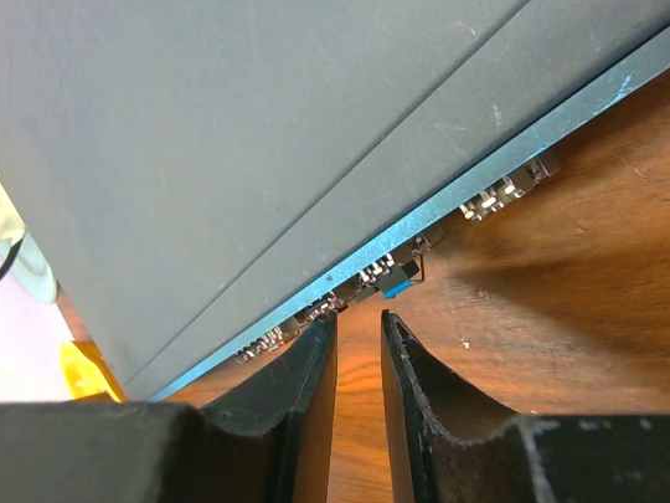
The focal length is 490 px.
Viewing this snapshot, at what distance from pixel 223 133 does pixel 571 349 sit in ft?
0.396

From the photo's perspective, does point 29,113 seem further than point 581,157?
Yes

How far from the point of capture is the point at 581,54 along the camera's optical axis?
0.242ft

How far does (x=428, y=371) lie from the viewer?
94 millimetres

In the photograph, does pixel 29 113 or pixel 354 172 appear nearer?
pixel 354 172

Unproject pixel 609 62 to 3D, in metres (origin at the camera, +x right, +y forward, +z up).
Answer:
(0.041, 0.071, 0.028)

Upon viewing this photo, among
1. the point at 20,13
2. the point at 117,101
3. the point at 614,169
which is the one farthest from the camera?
the point at 20,13

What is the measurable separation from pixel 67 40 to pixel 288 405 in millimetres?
186

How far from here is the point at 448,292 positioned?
0.160 m

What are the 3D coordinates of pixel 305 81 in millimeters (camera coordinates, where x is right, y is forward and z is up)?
(-7, 119, 41)

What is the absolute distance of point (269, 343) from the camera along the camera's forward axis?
18.5 centimetres

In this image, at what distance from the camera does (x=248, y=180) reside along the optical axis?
5.87 inches

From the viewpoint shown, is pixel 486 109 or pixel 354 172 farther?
pixel 354 172

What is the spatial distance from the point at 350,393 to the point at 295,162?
127mm

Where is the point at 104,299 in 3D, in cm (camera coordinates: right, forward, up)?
(-12.9, 27.9, -2.7)

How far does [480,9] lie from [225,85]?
8.1 cm

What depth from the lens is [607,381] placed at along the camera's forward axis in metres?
0.132

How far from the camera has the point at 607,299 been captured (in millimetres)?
124

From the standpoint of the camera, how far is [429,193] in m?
0.105

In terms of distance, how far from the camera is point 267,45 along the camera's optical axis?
12.4 cm

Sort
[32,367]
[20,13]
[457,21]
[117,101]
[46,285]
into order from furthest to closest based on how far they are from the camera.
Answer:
[32,367]
[46,285]
[20,13]
[117,101]
[457,21]

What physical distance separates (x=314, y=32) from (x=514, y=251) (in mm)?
79

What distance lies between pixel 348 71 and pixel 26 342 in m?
0.559
